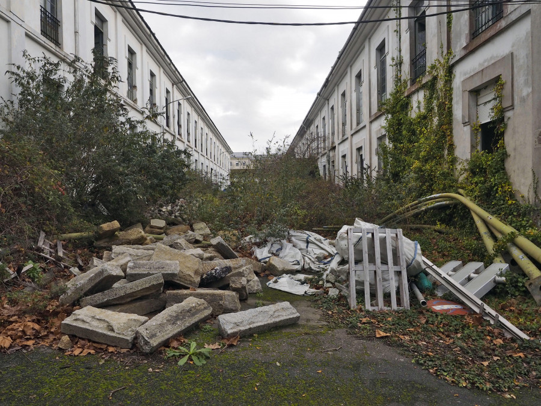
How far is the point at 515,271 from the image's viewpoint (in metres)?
5.17

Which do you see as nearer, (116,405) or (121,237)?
(116,405)

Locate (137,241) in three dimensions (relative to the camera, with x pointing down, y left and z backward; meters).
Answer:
(0.77, 2.68, -6.97)

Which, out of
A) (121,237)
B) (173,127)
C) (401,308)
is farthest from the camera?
(173,127)

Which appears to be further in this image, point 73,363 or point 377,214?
point 377,214

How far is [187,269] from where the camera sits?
471cm

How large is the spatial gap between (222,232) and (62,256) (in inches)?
136

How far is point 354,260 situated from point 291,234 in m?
3.10

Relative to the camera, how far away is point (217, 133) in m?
39.4

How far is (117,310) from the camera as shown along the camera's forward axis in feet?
12.6

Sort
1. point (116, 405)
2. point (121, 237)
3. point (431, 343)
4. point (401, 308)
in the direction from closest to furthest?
point (116, 405) < point (431, 343) < point (401, 308) < point (121, 237)

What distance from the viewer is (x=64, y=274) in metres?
5.19

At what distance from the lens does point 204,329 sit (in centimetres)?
369

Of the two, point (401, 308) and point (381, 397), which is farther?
point (401, 308)

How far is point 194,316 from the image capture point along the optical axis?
3.61 meters

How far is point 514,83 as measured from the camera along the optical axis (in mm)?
6355

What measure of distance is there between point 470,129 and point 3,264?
29.1 ft

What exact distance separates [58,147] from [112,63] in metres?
3.34

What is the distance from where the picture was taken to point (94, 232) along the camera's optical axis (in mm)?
6645

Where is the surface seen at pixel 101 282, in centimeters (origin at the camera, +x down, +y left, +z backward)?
(93, 198, -408)

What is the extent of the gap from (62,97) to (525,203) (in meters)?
9.36

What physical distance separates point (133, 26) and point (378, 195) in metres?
12.8

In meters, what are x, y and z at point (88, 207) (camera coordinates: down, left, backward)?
(0.09, 3.93, -7.49)
